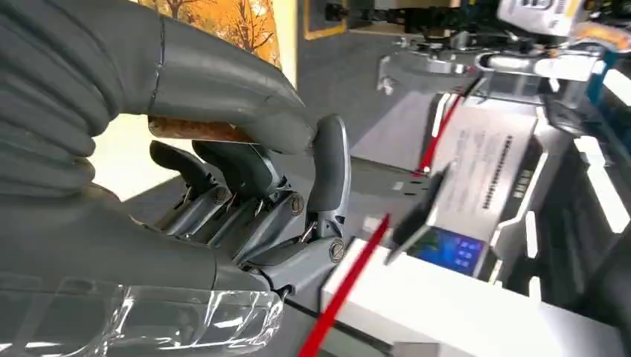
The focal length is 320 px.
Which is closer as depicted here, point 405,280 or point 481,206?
point 405,280

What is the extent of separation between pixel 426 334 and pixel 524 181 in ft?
17.793

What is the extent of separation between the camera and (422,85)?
330.1cm

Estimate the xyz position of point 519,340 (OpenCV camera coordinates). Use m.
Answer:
(1.892, 1.483, 2.968)

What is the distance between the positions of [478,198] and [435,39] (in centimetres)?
656.9

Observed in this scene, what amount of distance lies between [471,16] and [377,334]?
305.9 cm

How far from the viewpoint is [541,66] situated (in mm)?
1683

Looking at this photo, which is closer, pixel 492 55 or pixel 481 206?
pixel 492 55

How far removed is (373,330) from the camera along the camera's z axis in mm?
3436

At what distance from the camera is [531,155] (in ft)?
21.973

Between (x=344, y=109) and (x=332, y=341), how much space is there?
2.758 metres

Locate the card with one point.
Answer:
(224, 22)

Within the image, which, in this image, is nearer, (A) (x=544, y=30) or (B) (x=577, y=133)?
(A) (x=544, y=30)

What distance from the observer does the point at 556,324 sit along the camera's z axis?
3.091 meters

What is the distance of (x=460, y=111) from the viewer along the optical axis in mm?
7030

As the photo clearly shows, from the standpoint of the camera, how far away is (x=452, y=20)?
177.7cm

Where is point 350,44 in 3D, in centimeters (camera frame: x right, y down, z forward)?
(29.1, -114.9, 268.5)

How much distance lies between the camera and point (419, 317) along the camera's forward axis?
10.522ft
